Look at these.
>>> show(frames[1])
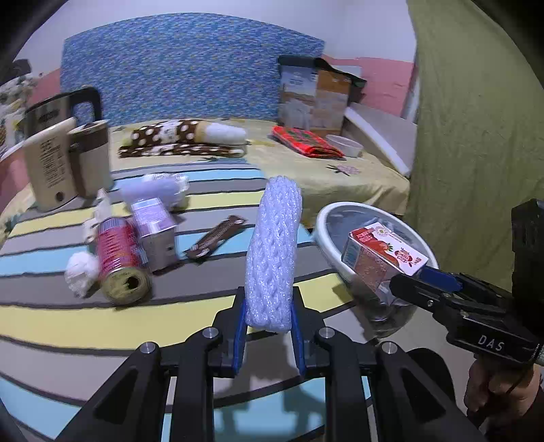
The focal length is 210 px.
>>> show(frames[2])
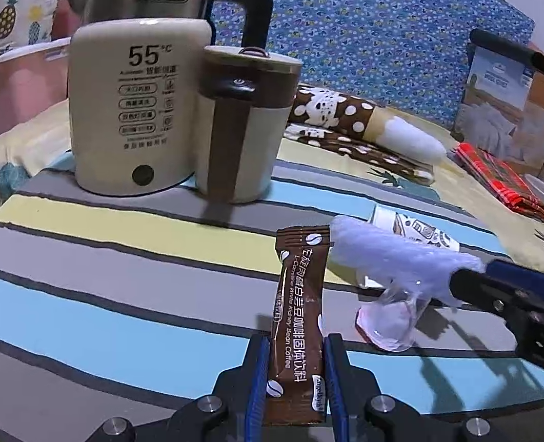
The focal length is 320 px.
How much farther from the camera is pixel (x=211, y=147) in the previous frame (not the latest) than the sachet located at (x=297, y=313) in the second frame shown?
58.0 centimeters
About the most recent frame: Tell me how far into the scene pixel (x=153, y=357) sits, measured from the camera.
About 15.0 centimeters
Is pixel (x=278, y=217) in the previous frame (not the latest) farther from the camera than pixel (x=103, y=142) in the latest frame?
No
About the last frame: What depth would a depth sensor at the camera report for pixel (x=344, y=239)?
About 22.0 centimeters
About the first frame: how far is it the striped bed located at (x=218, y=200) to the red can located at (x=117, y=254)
About 20.2 centimeters
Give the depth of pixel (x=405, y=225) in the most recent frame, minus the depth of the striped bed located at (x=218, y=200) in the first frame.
-9.0 centimeters
